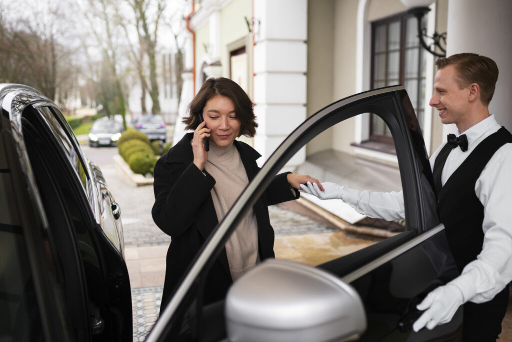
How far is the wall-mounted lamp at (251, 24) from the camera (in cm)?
823.4
